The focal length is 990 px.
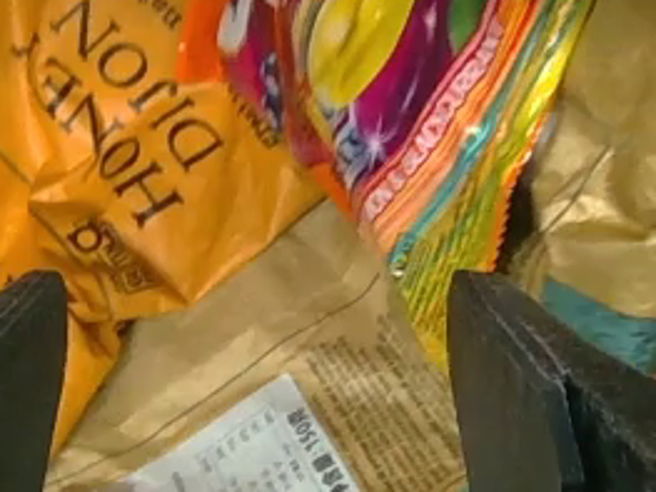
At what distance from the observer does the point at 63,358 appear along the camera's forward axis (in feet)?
0.470

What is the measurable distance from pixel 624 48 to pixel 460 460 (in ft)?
0.375

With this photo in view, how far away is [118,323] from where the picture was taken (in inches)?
12.23

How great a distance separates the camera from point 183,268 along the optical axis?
311mm

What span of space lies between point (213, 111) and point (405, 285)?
0.352 ft

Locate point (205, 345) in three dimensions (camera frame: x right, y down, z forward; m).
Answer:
(-0.038, 0.030, 0.305)

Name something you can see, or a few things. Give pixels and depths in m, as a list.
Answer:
- yellow honey-dijon packet (36, 126): 0.316 m

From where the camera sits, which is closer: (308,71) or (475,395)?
(475,395)

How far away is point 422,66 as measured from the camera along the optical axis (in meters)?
0.219

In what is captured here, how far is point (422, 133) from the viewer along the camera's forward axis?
0.723ft

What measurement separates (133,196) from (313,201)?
0.189 feet

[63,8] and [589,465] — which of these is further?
[63,8]

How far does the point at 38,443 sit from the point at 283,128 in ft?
0.556

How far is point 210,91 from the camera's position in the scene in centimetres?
31.5

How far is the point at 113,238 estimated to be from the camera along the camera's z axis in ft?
1.020

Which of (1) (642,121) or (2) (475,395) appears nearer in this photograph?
(2) (475,395)

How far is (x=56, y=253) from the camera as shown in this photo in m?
0.313

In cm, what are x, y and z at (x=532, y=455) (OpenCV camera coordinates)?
(2.0, 2.1, 10.1)
